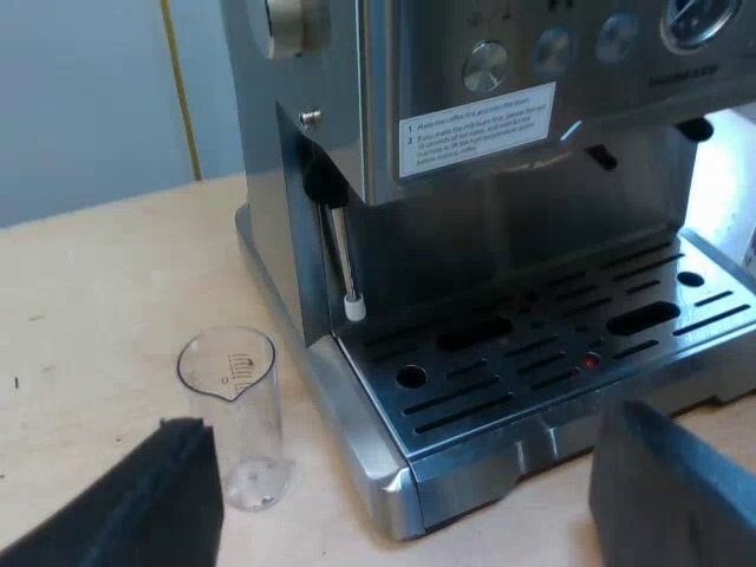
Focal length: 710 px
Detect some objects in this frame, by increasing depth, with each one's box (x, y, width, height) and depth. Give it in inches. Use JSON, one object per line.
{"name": "clear measuring cup", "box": [177, 326, 114, 185], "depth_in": 16.6}
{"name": "silver espresso machine", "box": [223, 0, 533, 539], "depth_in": 18.6}

